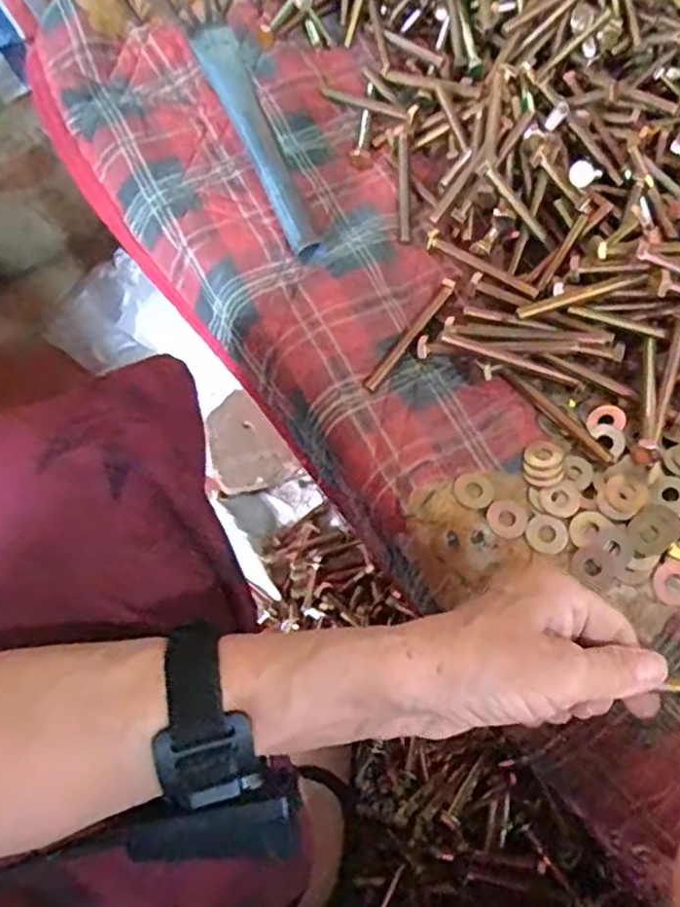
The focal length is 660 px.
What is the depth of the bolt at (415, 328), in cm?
46.0
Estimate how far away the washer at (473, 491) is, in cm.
41.0
